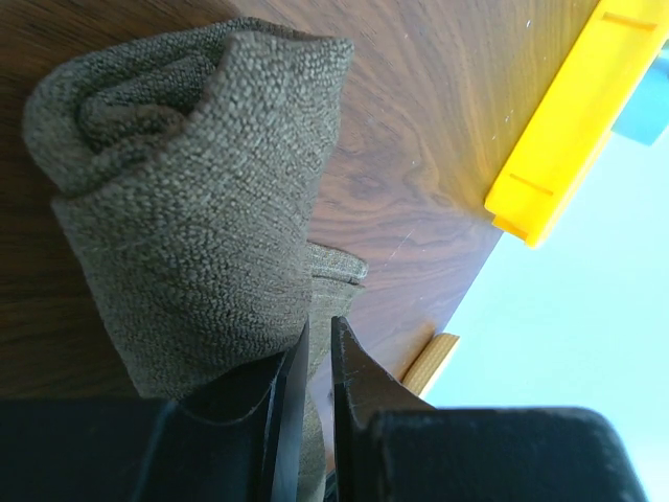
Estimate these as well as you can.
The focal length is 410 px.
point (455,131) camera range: 8.8 inches
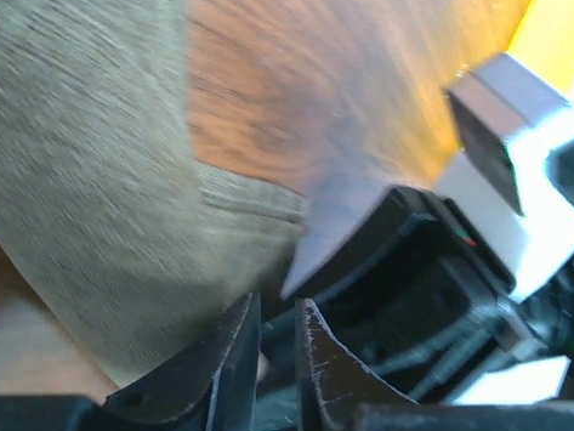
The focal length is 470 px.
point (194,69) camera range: 5.4 inches
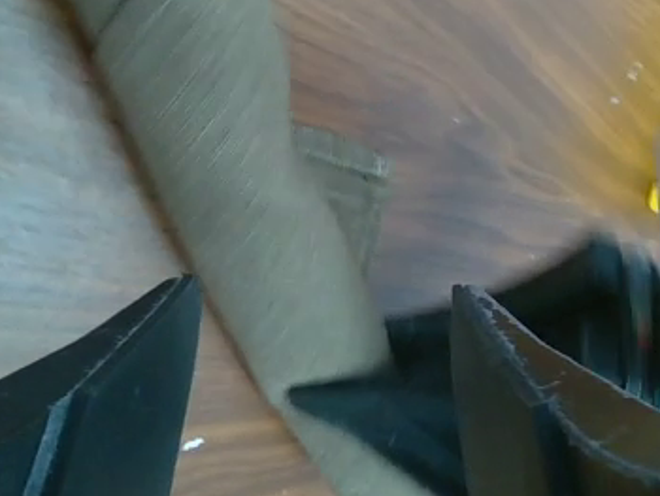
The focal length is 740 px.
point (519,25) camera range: 12.4 inches
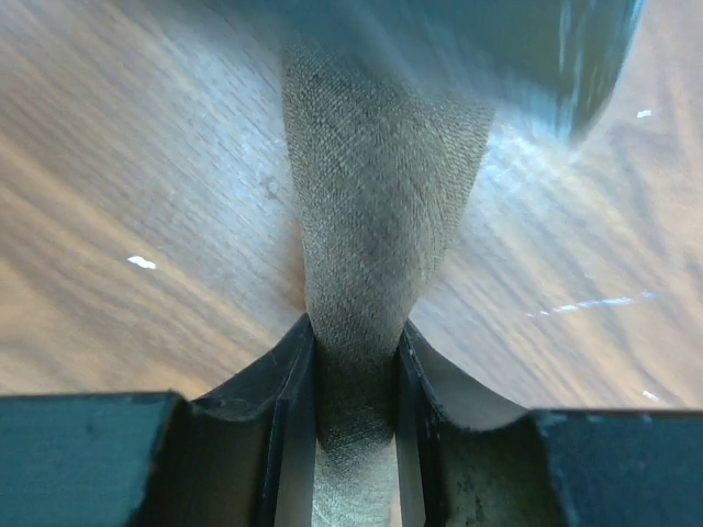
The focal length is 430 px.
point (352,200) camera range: 4.1 inches
